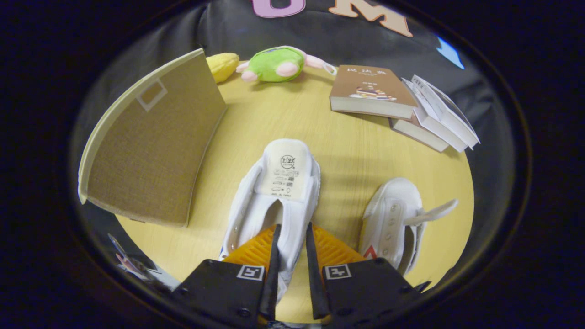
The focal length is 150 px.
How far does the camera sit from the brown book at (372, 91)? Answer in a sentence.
In this image, the depth of the brown book at (372, 91) is roughly 22.2 cm.
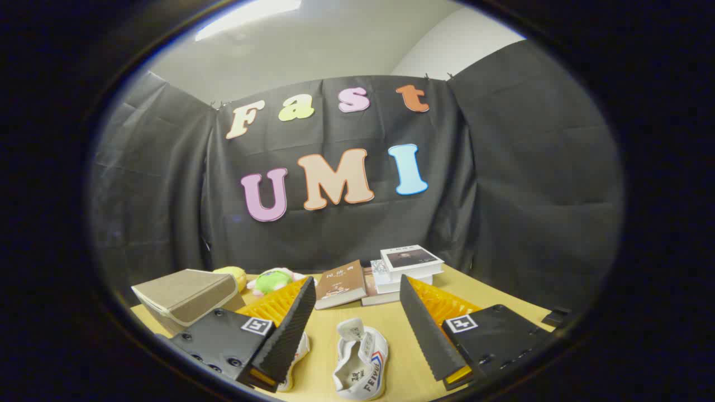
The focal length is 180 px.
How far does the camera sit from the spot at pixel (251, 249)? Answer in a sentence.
In this image, the depth of the spot at pixel (251, 249) is roughly 93.6 cm.
